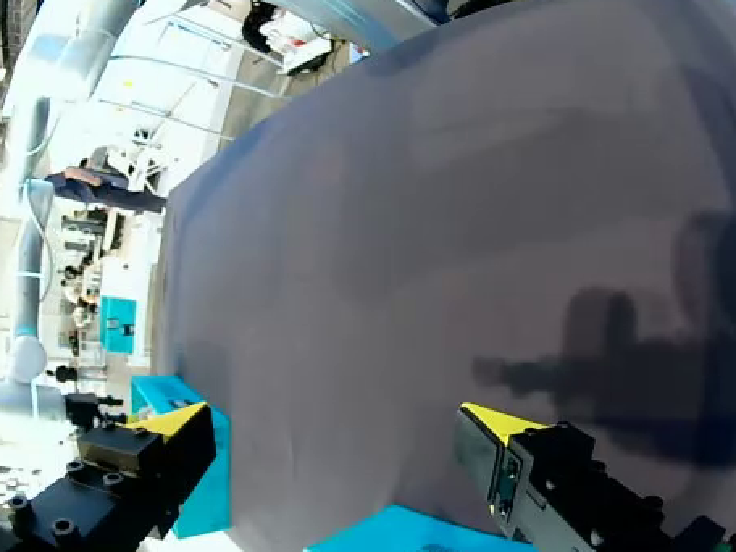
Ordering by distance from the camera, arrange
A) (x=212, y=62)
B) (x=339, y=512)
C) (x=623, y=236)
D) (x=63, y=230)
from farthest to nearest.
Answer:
(x=63, y=230)
(x=212, y=62)
(x=339, y=512)
(x=623, y=236)

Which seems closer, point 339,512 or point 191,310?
point 339,512

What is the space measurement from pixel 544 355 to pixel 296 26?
2442mm

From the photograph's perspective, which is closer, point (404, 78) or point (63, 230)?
point (404, 78)

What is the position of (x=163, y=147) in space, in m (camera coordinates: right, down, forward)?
(-2.722, -1.767, 3.790)

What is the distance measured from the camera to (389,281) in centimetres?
40.7

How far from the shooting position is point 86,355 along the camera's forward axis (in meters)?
5.439

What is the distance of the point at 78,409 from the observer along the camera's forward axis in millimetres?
522

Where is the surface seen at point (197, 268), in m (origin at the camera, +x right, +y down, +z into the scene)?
(-0.434, -0.020, 0.798)

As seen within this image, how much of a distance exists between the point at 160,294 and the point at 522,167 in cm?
113.1

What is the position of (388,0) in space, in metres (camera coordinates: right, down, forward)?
(0.067, -0.658, 0.623)

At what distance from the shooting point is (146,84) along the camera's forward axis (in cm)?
285.7

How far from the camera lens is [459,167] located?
364 mm

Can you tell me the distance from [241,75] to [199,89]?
73.2 centimetres

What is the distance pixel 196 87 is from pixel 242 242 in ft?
12.421

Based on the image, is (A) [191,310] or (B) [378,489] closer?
(B) [378,489]

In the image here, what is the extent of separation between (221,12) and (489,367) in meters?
3.515

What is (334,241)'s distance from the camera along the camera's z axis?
47.7cm

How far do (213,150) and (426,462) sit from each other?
10.220 feet

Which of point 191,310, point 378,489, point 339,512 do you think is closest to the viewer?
point 378,489

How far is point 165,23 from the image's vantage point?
219.2cm

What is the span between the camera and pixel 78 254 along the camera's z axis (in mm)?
4754

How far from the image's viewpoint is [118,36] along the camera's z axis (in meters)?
0.396
